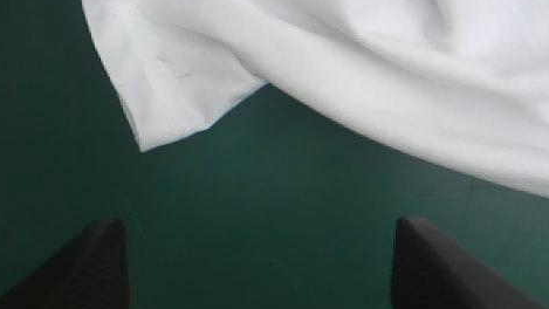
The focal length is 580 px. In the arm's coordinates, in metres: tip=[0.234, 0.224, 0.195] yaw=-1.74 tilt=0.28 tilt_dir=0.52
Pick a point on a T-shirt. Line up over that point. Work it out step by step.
T-shirt: at (182, 105)
Where the gripper would land: (302, 150)
Offset right in the picture ≈ -0.049 m
Offset up in the picture ≈ 0.017 m
Picture right, in the arm's axes = (cos(yaw), sin(yaw)) = (cos(-1.74), sin(-1.74)) = (-0.168, -0.986)
Picture up, in the arm's axes = (-sin(yaw), cos(yaw)) = (0.986, -0.168)
Move = offset right × picture right + offset up × picture up = -0.049 × (-0.168, -0.986) + 0.017 × (0.986, -0.168) = (0.025, 0.045) m
Target = tip + move = (0.234, 0.224) + (0.025, 0.045) = (0.259, 0.269) m
Length of the move = √(0.025² + 0.045²) = 0.051 m
Lined up to begin with (within 0.02 m)? 0.051 ≥ 0.02, so no
